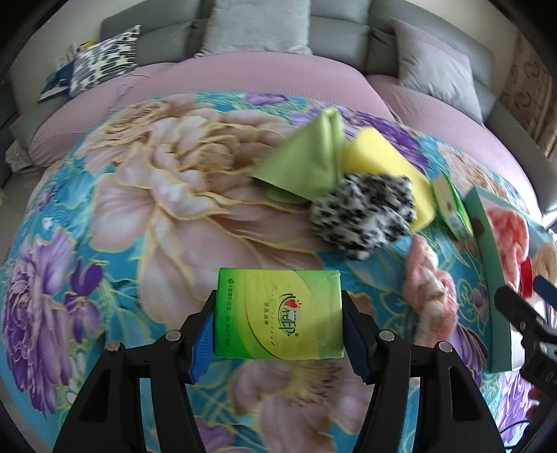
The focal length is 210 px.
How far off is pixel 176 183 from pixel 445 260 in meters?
0.268

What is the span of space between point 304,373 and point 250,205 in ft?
0.433

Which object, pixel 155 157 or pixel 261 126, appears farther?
pixel 261 126

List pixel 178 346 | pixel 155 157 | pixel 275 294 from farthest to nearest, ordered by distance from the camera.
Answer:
pixel 155 157 > pixel 275 294 > pixel 178 346

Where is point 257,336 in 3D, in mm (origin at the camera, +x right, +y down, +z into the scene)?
(-9, 44, 91)

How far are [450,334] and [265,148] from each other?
230mm

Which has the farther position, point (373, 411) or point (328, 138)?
point (328, 138)

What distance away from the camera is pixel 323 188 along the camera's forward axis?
0.516 feet

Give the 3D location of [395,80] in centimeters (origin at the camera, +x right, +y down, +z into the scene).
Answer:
(43.2, -58.5, 53.3)

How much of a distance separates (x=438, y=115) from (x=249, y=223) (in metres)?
0.588

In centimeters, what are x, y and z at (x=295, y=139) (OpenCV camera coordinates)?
(1.4, -8.0, 15.7)

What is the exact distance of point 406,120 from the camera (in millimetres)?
372

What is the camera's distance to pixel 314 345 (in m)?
0.090

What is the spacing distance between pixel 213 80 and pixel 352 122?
0.310m

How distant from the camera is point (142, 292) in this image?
0.133m

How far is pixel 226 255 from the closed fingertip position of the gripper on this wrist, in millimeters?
49

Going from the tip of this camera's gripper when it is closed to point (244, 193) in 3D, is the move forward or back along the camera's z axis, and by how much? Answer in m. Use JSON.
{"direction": "forward", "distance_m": 0.048}

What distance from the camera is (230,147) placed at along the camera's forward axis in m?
0.211

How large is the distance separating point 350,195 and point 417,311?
9.5 cm

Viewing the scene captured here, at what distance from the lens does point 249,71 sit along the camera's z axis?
37.5cm

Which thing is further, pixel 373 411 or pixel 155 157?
pixel 155 157

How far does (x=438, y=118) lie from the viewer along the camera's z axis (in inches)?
14.30

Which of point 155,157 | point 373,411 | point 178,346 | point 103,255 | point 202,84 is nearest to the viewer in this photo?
point 373,411

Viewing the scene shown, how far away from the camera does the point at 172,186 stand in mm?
180

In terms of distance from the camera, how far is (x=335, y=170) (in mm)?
156

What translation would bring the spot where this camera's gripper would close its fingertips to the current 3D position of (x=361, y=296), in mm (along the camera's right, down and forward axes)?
(60, 6, 11)

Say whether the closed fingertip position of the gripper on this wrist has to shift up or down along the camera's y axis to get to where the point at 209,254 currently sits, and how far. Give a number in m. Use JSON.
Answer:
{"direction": "up", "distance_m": 0.024}
